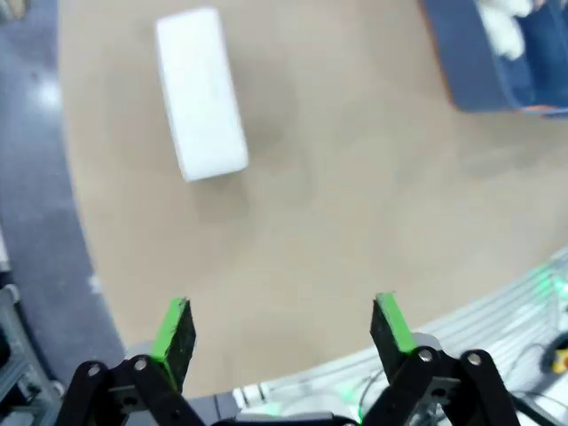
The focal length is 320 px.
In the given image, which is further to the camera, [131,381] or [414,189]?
[414,189]

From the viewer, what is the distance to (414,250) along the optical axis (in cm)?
34.9

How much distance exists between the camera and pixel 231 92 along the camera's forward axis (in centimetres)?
21.9

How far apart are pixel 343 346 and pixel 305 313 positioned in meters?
0.07

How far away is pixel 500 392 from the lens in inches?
2.86

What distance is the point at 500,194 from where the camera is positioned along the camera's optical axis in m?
0.37

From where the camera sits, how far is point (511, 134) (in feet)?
1.19

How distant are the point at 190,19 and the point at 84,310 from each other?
124.4cm

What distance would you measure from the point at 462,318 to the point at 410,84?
494 millimetres

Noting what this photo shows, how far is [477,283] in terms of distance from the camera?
379mm

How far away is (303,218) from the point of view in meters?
0.32

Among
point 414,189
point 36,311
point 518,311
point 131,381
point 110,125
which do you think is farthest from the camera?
point 36,311

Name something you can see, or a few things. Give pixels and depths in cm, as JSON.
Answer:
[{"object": "white block", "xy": [200, 93], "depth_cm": 21.3}]

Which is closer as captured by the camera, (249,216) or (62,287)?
(249,216)

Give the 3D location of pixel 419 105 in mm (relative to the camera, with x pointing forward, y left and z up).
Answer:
(325, -153, 127)

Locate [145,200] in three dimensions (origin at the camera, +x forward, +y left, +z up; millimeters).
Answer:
(283, 129, 17)

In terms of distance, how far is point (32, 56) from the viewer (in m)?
0.88

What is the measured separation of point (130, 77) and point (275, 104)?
5.68 inches
